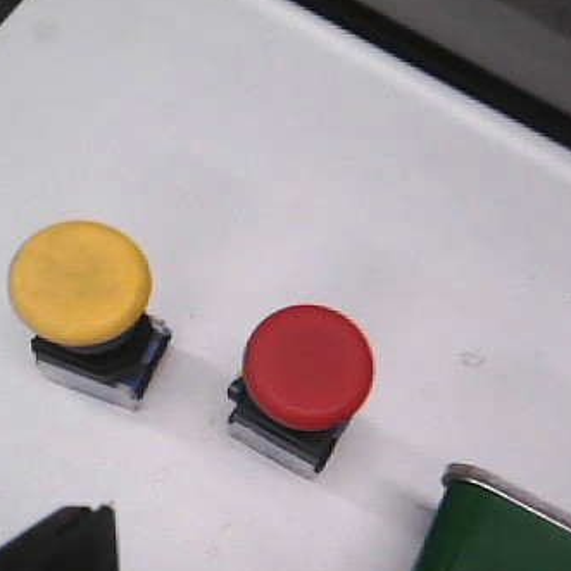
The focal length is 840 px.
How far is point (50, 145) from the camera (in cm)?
33.3
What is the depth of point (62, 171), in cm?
33.0
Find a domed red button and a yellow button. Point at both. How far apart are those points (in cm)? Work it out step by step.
Domed red button: at (306, 359), depth ≈ 24.6 cm
Yellow button: at (80, 276), depth ≈ 24.2 cm
Difference in the image plane ≈ 6.8 cm
Depth difference = 24.6 - 24.2 = 0.4 cm
Straight-line distance = √(difference in the image plane² + depth difference²) = √(6.8² + 0.4²) = 6.8 cm
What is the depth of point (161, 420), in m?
0.306
